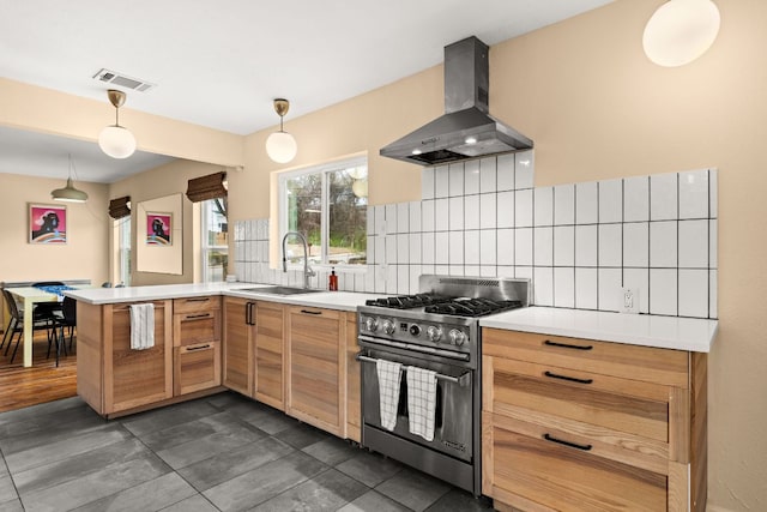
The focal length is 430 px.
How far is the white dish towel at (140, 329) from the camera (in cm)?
292.6
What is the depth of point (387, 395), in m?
2.182
